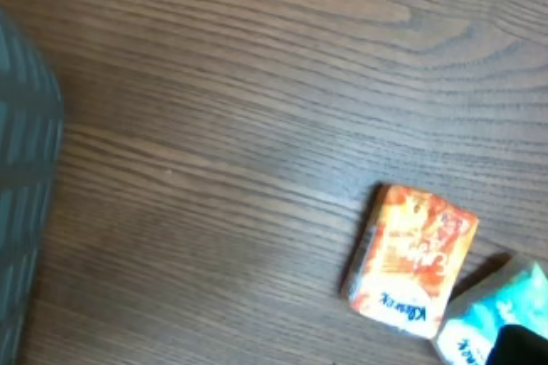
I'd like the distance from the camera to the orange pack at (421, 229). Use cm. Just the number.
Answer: 30.6
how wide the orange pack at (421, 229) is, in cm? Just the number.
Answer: 5.5
